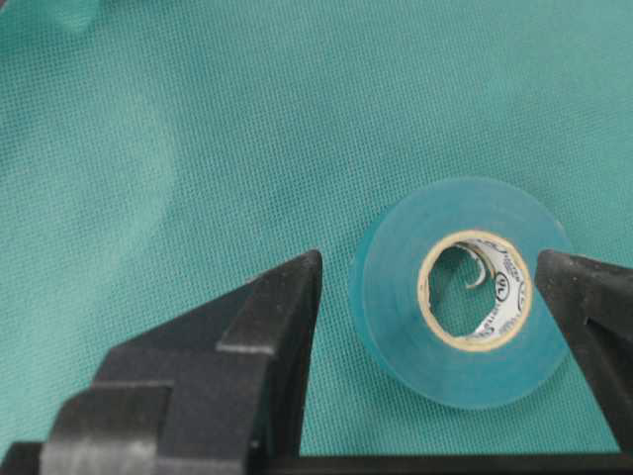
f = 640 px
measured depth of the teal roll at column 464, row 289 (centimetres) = 22
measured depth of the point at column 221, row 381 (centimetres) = 8
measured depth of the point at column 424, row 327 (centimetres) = 19
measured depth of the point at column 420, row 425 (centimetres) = 21
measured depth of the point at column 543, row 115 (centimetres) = 23
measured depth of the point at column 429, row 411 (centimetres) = 21
